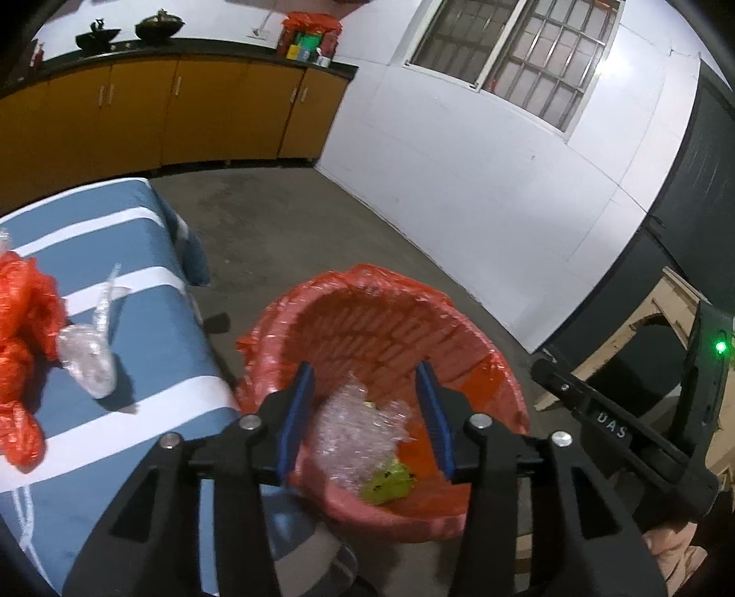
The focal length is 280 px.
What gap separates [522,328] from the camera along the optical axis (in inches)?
50.31

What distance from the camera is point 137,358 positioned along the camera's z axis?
0.494 ft

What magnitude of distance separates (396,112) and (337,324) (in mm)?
1585

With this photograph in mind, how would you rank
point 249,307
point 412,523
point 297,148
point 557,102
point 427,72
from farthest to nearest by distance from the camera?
point 297,148, point 427,72, point 557,102, point 249,307, point 412,523

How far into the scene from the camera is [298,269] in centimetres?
108.5

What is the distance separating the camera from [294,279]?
3.385ft

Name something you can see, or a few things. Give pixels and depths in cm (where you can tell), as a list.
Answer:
- yellow-green wrapper (386, 481): 32.3 cm
- clear plastic wad (92, 353)
- red plastic bag (459, 316): 34.5 cm
- white wall (483, 193): 123.8 cm
- crumpled red bag (23, 331)
- blue striped table (152, 331): 17.1 cm

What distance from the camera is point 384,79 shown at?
136.6 centimetres

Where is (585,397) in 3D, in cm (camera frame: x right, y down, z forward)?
(11.9, 5.2, 11.2)

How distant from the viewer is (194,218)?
41.84 inches

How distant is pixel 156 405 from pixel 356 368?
0.944 feet

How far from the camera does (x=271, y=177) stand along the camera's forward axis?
160.7 cm

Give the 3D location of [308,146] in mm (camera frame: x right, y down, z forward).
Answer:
(-413, -1100, 1767)

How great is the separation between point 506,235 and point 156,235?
1355 millimetres

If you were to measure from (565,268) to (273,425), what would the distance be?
1.37 meters

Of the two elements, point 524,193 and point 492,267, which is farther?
point 492,267

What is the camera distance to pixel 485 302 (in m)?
1.40

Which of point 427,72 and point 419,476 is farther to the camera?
point 427,72
